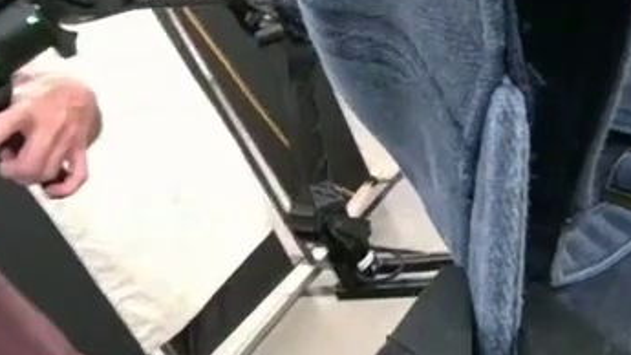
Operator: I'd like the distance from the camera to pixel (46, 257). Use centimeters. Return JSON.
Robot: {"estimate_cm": 208.8}
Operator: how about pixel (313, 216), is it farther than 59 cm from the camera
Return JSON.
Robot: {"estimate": true}
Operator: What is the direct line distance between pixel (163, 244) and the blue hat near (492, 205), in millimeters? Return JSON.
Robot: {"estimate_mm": 2375}
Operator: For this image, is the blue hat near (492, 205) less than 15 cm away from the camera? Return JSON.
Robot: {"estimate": true}
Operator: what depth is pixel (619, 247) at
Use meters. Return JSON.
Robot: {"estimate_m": 0.139}
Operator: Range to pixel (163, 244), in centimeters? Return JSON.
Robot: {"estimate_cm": 236.8}
